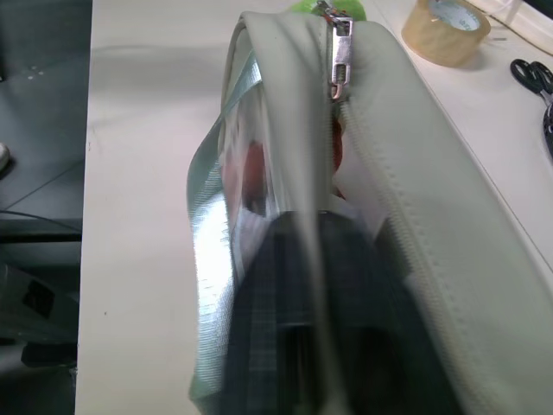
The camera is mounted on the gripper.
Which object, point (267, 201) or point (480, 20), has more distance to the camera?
point (480, 20)
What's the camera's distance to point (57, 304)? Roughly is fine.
0.49 m
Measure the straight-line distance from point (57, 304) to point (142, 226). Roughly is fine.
0.33 m
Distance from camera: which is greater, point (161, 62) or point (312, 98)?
point (161, 62)
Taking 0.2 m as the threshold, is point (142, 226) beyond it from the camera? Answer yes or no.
yes
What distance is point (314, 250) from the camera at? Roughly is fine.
0.07 m
